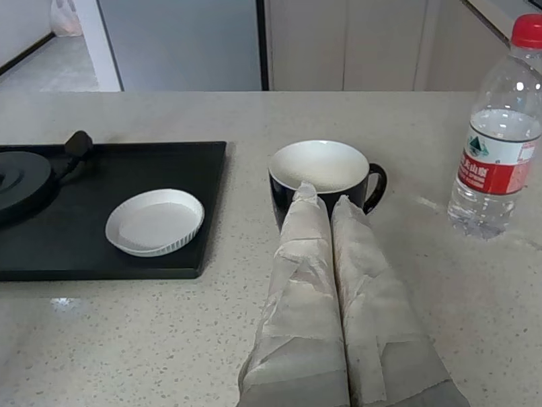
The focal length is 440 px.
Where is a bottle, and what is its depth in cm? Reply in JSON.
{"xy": [499, 135], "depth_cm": 37.0}
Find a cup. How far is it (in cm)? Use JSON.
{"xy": [323, 171], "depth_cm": 42.1}
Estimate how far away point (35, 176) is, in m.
0.511
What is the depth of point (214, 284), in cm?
41.2
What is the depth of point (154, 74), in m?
1.888
